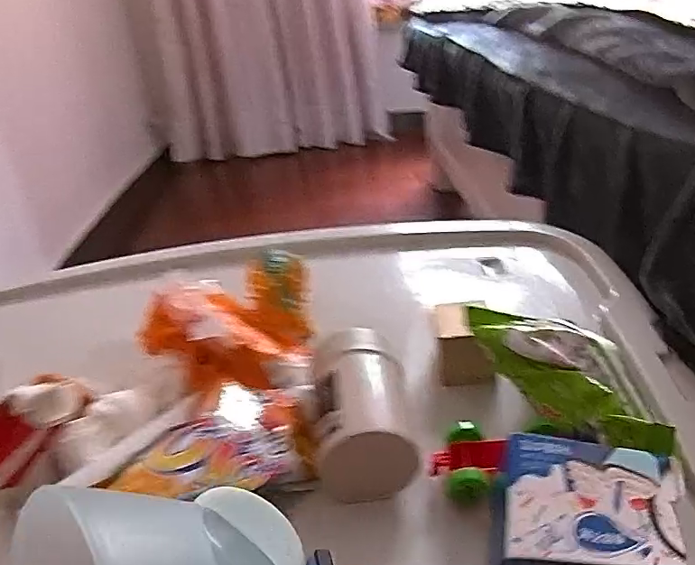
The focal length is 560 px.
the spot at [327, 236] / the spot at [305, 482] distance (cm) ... 26.2
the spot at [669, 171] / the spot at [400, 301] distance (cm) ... 22.7
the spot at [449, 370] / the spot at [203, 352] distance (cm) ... 13.8
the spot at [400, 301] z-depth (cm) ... 39.4
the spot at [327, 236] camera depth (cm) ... 47.6
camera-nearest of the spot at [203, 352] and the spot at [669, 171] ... spot at [203, 352]
